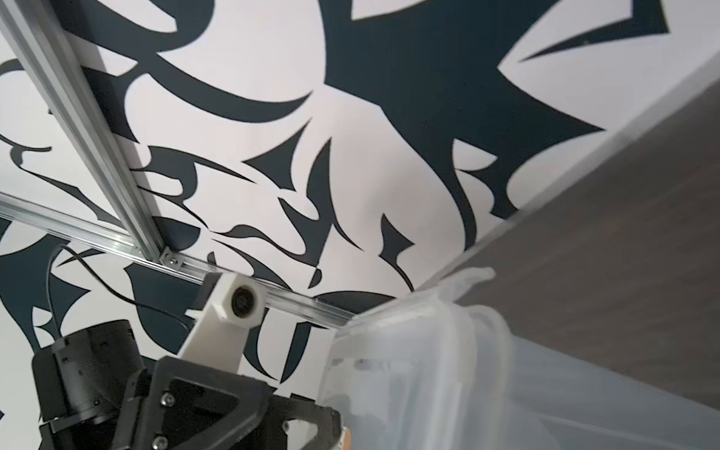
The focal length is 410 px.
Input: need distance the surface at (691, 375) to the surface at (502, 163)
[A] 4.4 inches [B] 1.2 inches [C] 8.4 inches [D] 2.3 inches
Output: [C]
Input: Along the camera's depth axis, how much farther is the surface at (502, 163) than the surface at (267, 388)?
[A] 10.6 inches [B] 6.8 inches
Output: [B]
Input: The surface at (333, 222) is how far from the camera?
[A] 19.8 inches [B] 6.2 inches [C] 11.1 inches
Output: [A]
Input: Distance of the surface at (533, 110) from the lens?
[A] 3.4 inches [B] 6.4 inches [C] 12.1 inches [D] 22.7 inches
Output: [C]
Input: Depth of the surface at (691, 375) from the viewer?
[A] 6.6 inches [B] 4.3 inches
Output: [A]
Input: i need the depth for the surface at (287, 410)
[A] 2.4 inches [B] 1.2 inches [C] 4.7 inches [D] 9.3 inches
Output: [D]
